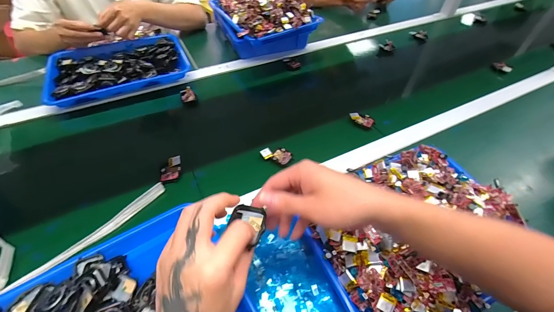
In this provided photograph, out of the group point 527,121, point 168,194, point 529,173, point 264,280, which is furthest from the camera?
point 527,121

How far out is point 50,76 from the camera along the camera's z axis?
0.618 meters

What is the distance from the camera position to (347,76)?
1.398 metres

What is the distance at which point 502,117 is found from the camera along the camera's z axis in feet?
2.508

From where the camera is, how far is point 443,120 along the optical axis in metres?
1.013

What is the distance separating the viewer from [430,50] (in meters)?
1.104

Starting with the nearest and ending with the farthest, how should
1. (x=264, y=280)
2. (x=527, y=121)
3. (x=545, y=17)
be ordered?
1. (x=264, y=280)
2. (x=527, y=121)
3. (x=545, y=17)

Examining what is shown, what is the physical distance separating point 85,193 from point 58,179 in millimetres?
95

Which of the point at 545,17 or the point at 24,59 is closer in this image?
the point at 24,59

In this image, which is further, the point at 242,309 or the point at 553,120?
the point at 553,120

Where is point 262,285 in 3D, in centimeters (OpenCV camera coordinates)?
(-2.1, 18.6, 36.8)

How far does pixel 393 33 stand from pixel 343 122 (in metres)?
0.561

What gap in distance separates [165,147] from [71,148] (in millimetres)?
290

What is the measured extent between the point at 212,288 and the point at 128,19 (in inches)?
28.44

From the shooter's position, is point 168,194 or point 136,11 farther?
point 136,11

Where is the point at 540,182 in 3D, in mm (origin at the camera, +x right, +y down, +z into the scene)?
(636, 64, 619)

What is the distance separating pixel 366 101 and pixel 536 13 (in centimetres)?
132.0

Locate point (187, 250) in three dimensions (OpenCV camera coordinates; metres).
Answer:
(-0.073, 0.077, 0.209)

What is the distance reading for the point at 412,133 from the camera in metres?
1.179

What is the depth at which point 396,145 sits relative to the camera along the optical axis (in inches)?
50.12

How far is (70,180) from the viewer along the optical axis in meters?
0.850

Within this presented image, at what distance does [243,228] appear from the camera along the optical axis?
8.78 inches

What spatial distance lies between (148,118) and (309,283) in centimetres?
84.1
